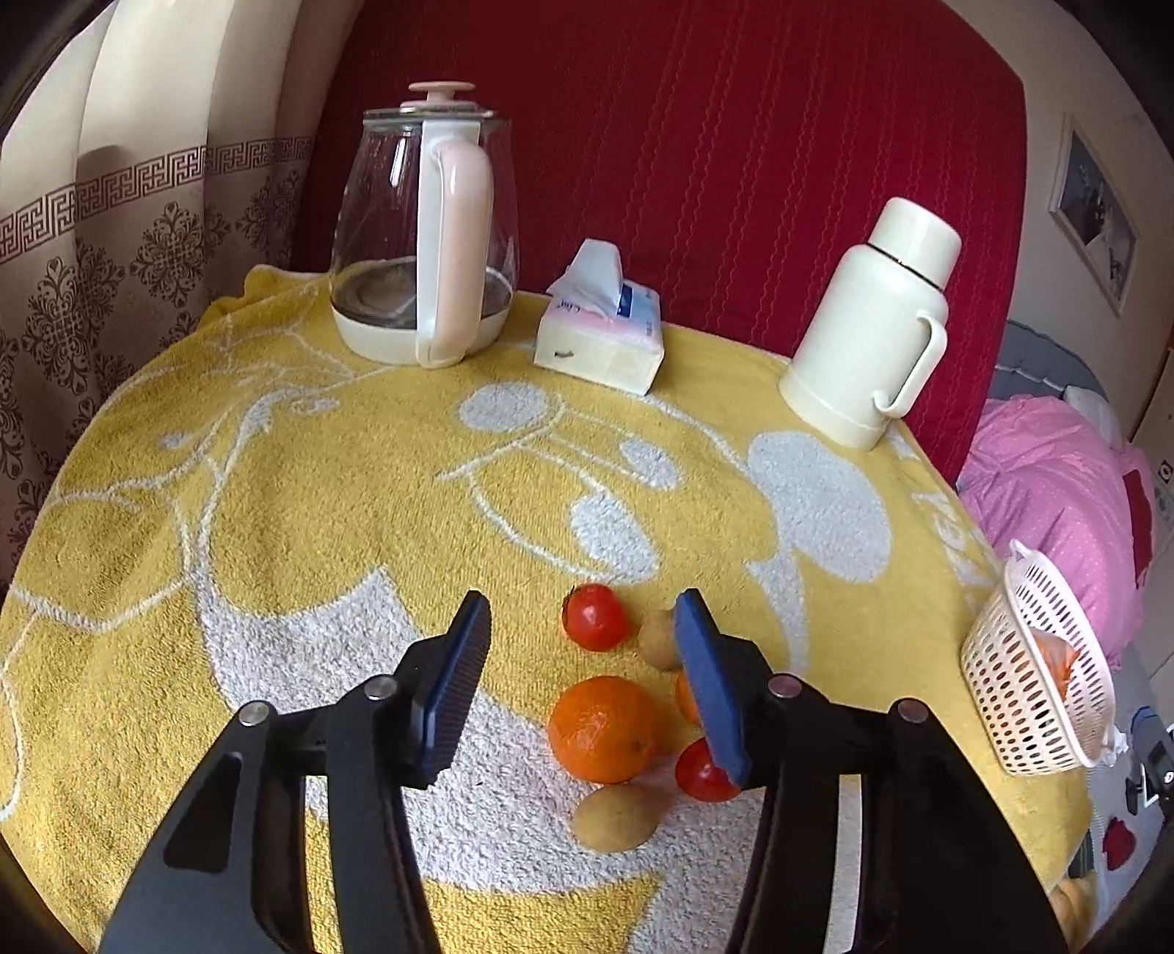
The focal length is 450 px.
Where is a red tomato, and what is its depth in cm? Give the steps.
Location: (596, 624)
Opposite edges: (567, 634), (619, 602)
Span in pixels = √((619 − 567)² + (634 − 602)²) = 61 px
True span ≈ 2.4 cm
Distance = focal length × true span / span in pixels = 450 × 2.4 / 61 = 17.7 cm
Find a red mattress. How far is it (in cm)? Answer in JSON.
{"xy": [735, 144], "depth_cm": 65.2}
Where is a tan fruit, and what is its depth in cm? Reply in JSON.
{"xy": [658, 643], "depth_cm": 17.2}
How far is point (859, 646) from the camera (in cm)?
21.0
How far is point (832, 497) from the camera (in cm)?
30.0
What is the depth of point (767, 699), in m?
0.073
